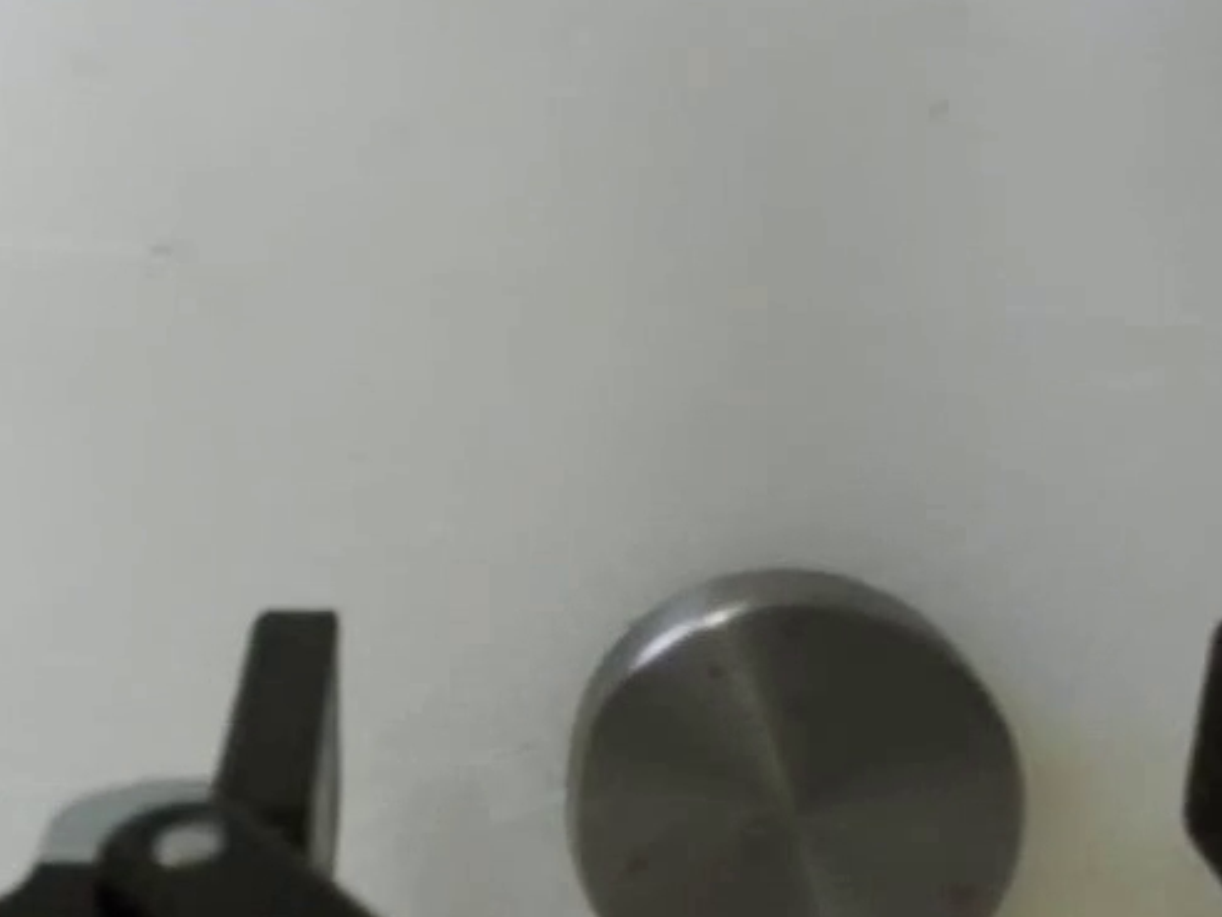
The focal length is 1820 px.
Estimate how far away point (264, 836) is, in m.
0.12
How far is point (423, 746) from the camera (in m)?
0.19
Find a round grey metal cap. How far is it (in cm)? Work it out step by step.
Location: (798, 803)
Opposite edges: (567, 797), (1024, 797)
Span in pixels = 1024 - 567 = 457 px
Real span ≈ 4.4 cm
Distance = focal length * real span / span in pixels = 1820 * 4.4 / 457 = 17.5 cm
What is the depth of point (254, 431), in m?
0.19
